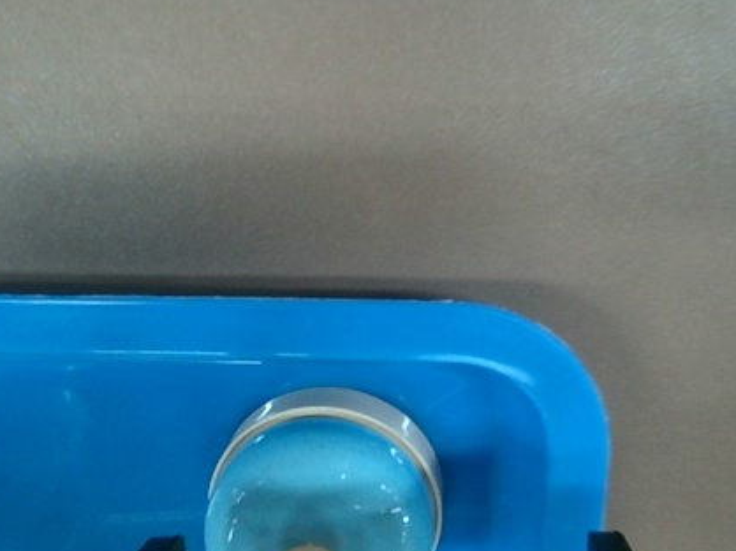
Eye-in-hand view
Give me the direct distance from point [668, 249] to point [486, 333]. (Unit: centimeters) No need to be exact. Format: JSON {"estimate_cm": 6}
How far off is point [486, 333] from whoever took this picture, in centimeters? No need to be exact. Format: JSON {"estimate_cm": 15}
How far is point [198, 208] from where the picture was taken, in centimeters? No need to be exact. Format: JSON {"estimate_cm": 18}
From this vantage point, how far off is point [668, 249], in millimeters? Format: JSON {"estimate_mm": 173}
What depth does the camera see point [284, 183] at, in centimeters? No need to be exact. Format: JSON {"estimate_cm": 18}
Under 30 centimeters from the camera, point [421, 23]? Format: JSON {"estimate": true}
